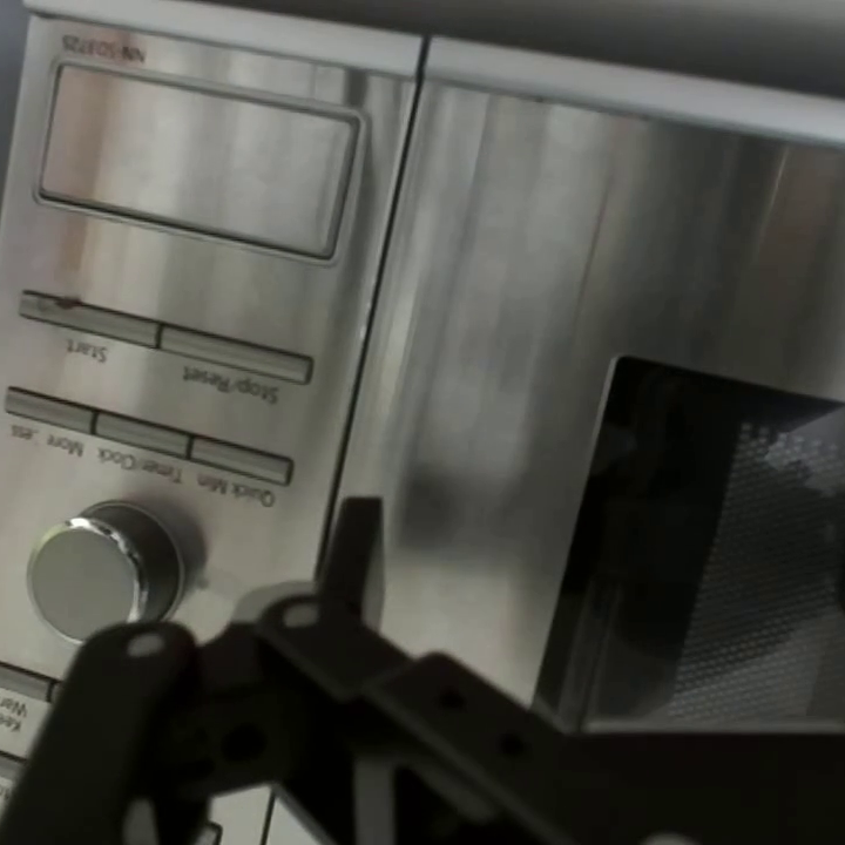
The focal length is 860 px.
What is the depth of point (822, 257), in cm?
16.0
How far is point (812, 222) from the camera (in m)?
0.160
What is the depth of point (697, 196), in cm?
16.3
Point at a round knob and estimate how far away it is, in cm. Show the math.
Position in the image: (103, 565)
Opposite edges: (30, 589), (175, 548)
Size in pixels = √((175 − 30)² + (589 − 548)²) = 151 px
Physical size ≈ 3.0 cm
Depth = focal length × physical size / size in pixels = 860 × 3.0 / 151 = 17.1 cm
